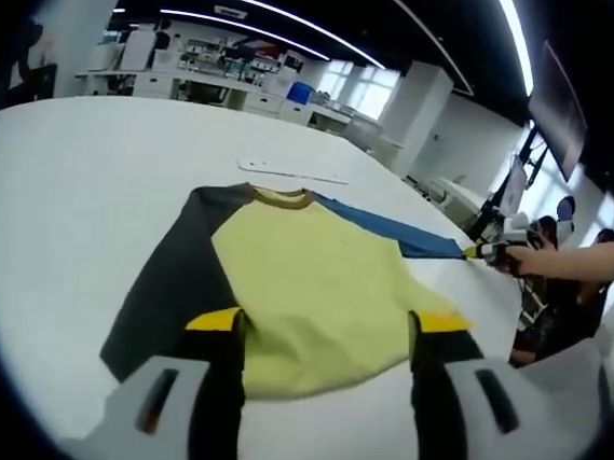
[request] How do the spot at pixel (x=414, y=212) and the spot at pixel (x=267, y=82) compare, which is closer to the camera?
[reply] Going with the spot at pixel (x=414, y=212).
[request] Where along the depth axis is the spot at pixel (x=171, y=218), counting from the camera?
[reply] Estimated at 25.7 cm.
[request] When you look at this picture and think about how far things are from the camera, which would you say is nearer, the spot at pixel (x=243, y=134) or the spot at pixel (x=461, y=137)?
[reply] The spot at pixel (x=243, y=134), I think.
[request] What distance is the spot at pixel (x=181, y=208) from the camera at?
[reply] Close to 28.0 cm.
